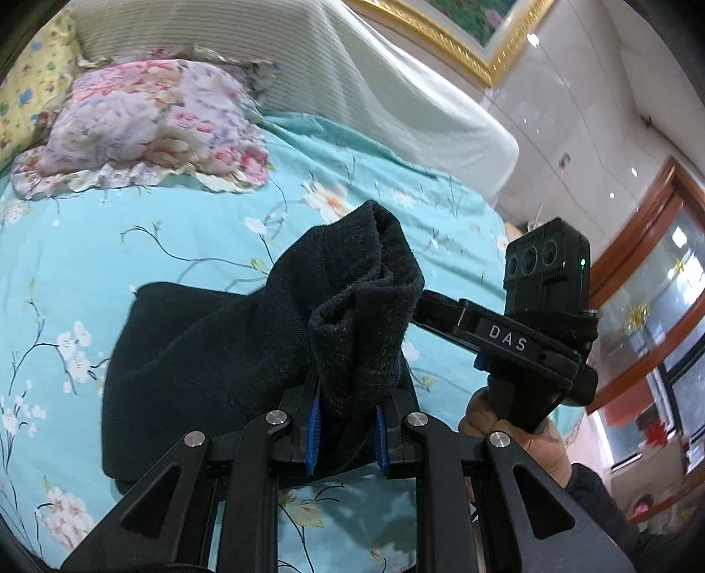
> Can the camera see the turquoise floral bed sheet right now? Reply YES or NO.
YES.
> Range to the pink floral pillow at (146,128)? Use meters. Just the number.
0.257
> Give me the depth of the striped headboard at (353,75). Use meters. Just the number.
0.441
